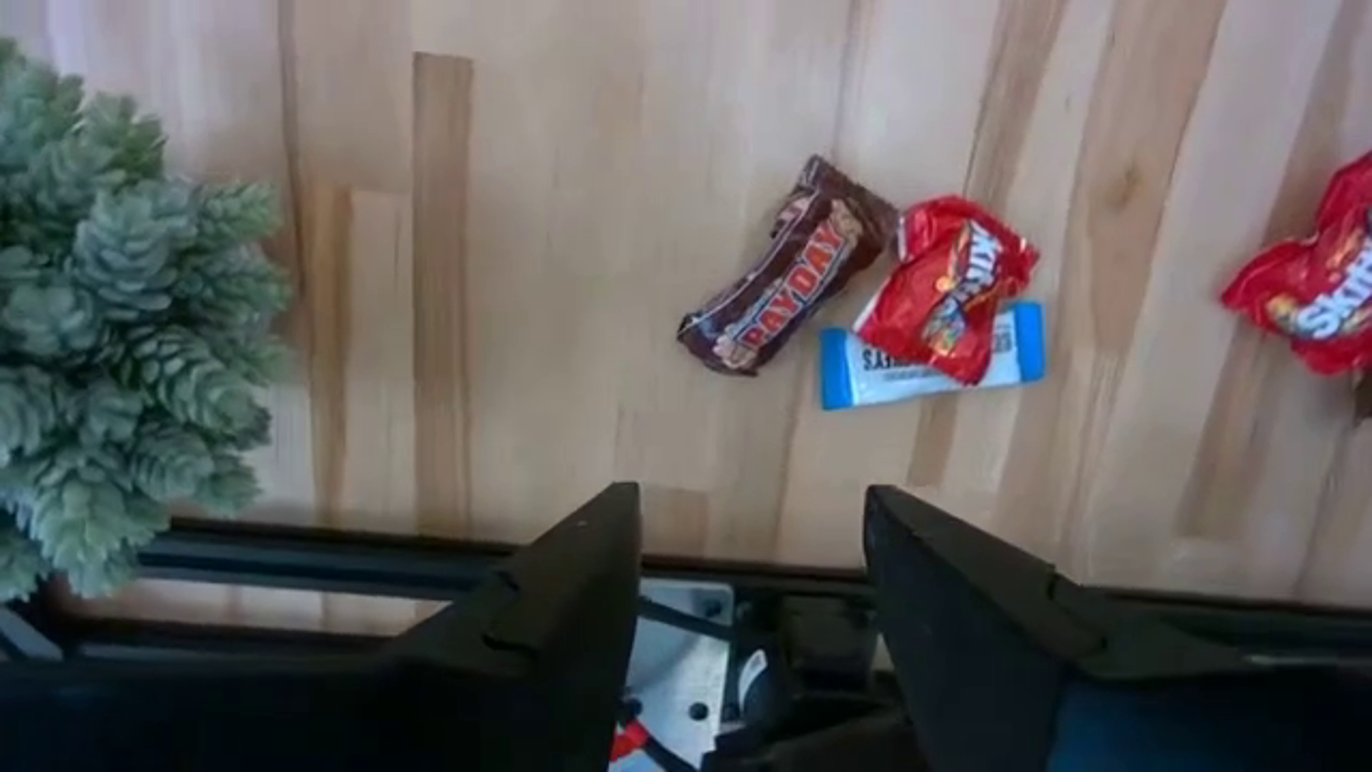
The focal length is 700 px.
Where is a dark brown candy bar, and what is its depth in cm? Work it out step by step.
Pixel: (837, 221)
Endpoints: (715, 369), (859, 187)
Apparent size = √((859 - 715)² + (369 - 187)²) = 232 px
Real size ≈ 9.0 cm
Distance = focal length · real size / apparent size = 700 · 9.0 / 232 = 27.2 cm
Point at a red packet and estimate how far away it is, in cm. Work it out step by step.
Pixel: (965, 269)
Endpoints: (916, 360), (982, 211)
Apparent size = √((982 - 916)² + (360 - 211)²) = 163 px
Real size ≈ 6.6 cm
Distance = focal length · real size / apparent size = 700 · 6.6 / 163 = 28.3 cm
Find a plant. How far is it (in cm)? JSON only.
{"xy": [144, 292], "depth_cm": 17.9}
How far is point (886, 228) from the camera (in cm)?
27.3
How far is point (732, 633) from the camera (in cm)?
30.6
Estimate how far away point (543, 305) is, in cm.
29.0
